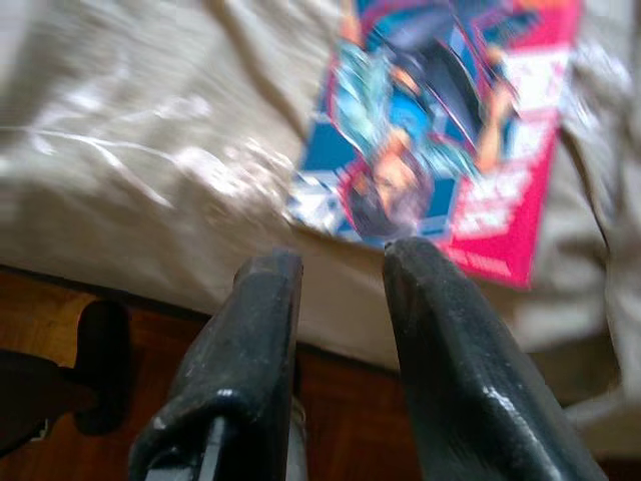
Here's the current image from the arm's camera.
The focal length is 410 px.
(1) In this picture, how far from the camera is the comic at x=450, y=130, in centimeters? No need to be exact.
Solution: 24 centimeters.
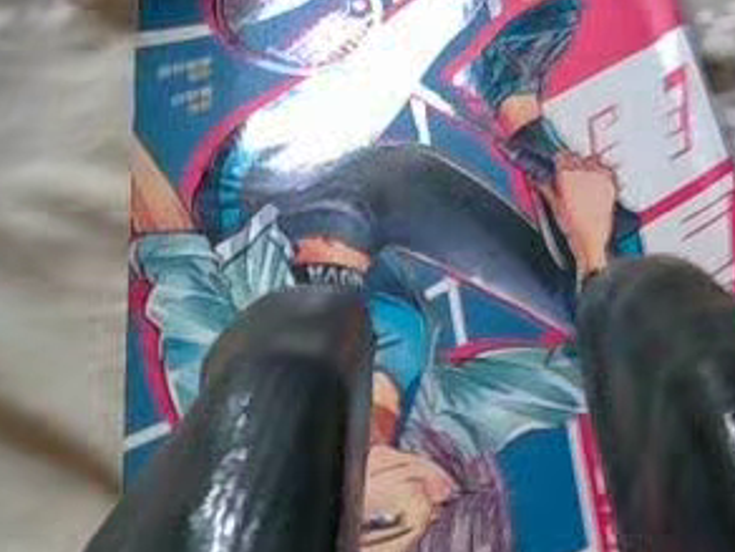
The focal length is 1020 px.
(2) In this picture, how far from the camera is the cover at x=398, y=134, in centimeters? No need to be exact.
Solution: 26 centimeters.
